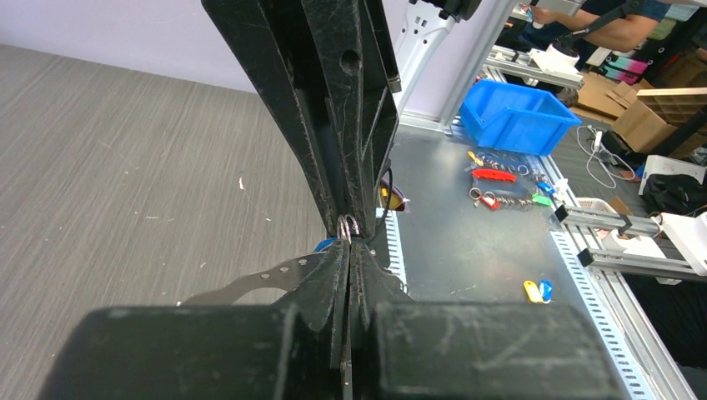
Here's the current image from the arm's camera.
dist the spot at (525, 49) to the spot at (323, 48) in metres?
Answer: 1.541 m
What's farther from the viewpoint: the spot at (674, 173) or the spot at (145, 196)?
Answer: the spot at (674, 173)
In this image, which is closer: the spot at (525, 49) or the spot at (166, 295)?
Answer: the spot at (166, 295)
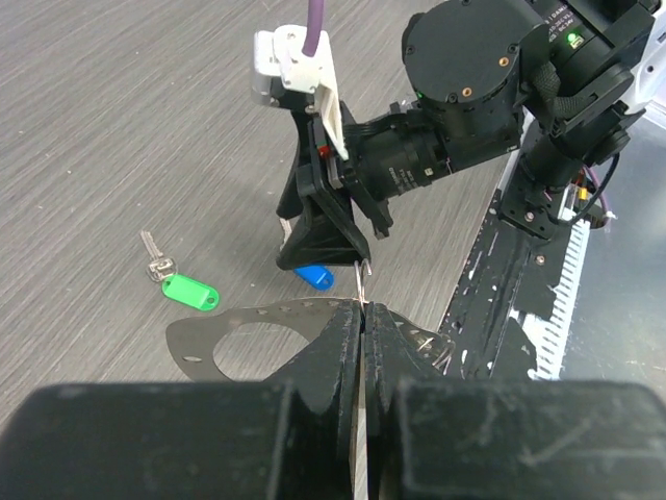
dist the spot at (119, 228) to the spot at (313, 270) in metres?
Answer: 0.177 m
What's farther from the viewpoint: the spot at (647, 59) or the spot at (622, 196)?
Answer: the spot at (622, 196)
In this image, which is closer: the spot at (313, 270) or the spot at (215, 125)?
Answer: the spot at (313, 270)
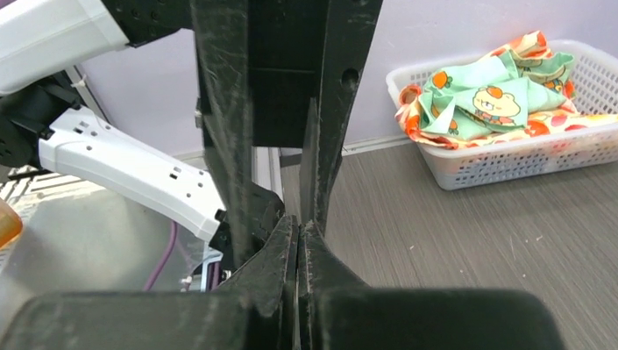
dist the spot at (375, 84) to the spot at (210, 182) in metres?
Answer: 0.400 m
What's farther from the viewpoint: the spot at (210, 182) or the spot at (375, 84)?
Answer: the spot at (375, 84)
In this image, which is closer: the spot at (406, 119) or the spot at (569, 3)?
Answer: the spot at (406, 119)
